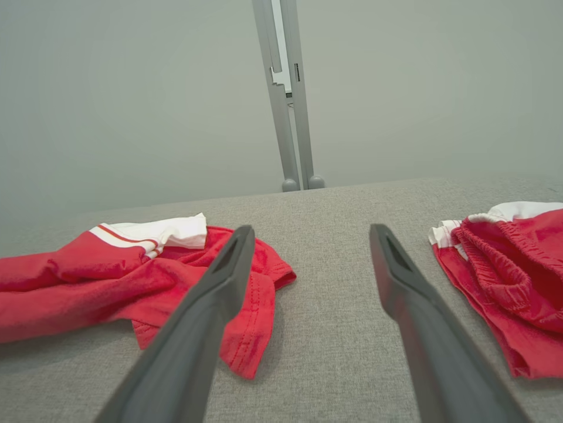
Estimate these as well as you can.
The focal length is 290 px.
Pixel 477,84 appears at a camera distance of 57.2 centimetres.
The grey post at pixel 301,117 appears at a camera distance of 66.2 centimetres.
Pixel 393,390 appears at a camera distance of 17.6 centimetres.
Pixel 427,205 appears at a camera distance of 34.2 centimetres.
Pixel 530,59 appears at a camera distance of 53.1 centimetres.
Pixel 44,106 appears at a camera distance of 68.4 centimetres.
